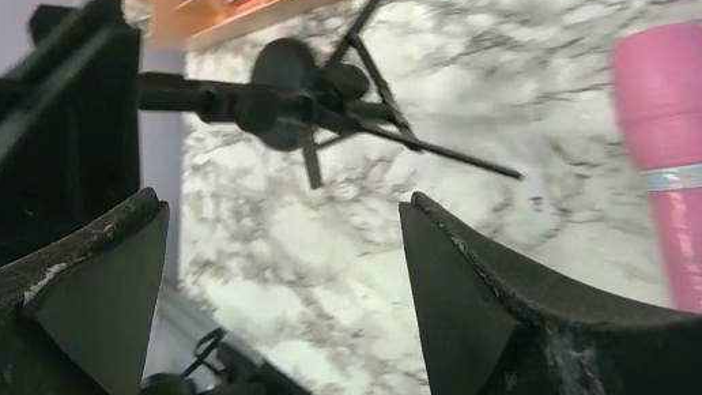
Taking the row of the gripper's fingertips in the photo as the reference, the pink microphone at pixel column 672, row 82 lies above it.
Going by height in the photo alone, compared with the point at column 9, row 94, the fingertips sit lower.
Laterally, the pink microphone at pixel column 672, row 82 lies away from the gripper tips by 15.9 cm right.
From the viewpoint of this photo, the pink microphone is 21.8 cm away.
